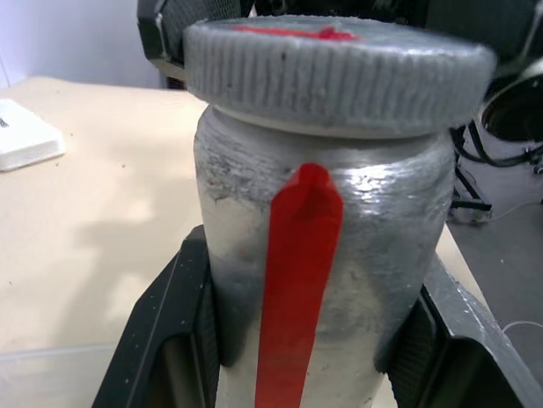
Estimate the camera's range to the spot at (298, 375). 6.5cm.
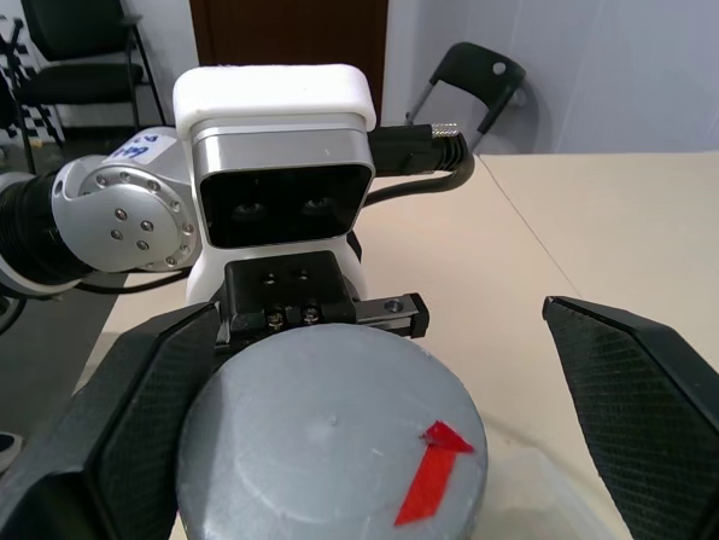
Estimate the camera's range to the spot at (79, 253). 21.6cm.
